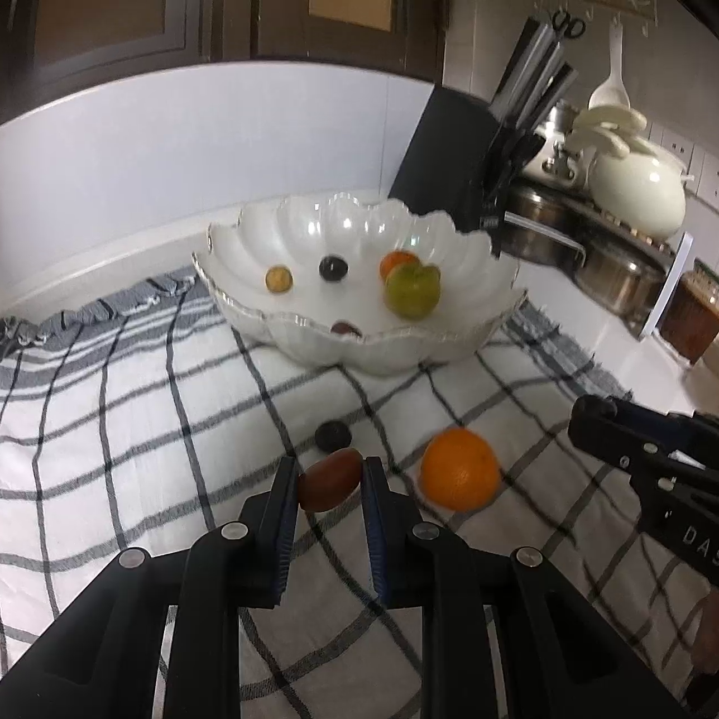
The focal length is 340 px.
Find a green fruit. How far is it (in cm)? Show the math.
Pixel: (412, 283)
Edge pixels: (384, 291), (440, 291)
Span in the image = 440 − 384 = 56 px
Actual span ≈ 4.8 cm
Depth = focal length × actual span ÷ span in the image = 340 × 4.8 ÷ 56 = 29.1 cm
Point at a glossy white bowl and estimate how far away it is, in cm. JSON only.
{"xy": [294, 233], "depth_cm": 36.1}
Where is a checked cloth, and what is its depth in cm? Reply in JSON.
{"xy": [111, 427], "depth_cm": 21.1}
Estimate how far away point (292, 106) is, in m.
0.318
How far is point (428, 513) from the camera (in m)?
0.178
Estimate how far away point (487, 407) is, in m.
0.237
